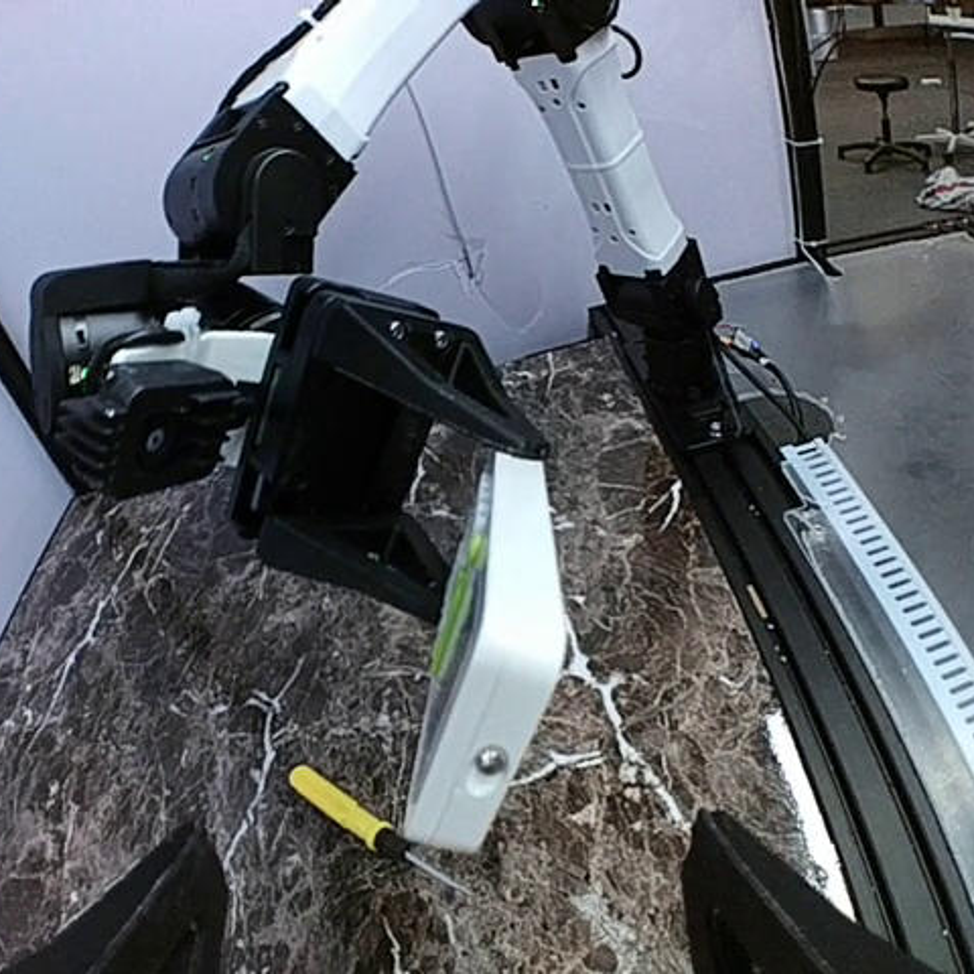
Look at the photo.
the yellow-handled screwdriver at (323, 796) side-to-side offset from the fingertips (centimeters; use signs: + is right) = -7.4
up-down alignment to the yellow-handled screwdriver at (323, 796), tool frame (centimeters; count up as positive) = -24.1
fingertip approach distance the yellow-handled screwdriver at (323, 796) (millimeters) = 219
